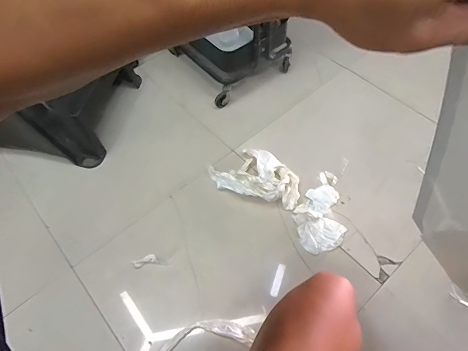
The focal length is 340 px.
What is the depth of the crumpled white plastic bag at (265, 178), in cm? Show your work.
Endpoints: (208, 168), (299, 197)
Physical size ≈ 30.4 cm
Size in the image = √((299 − 208)² + (197 − 168)²) = 96 px
Depth = focal length × physical size / size in the image = 340 × 30.4 / 96 = 107.7 cm
